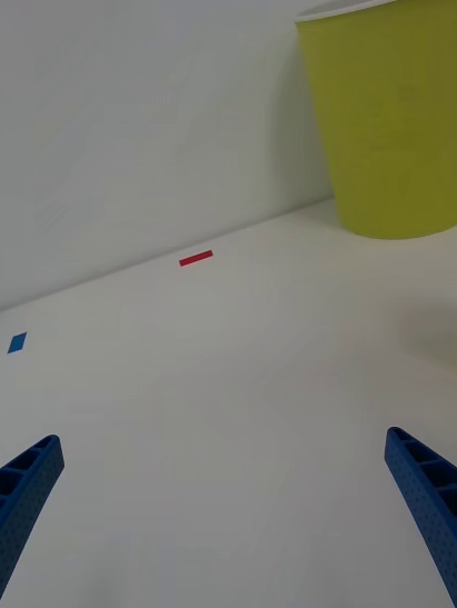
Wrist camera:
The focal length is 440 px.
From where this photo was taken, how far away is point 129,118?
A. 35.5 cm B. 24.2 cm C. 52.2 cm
C
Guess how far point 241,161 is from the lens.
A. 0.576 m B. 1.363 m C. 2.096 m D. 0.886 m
A
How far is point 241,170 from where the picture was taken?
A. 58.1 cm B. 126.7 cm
A
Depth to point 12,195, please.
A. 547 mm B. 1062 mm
A
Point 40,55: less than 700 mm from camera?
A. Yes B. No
A
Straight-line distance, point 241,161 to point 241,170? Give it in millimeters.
11 mm.
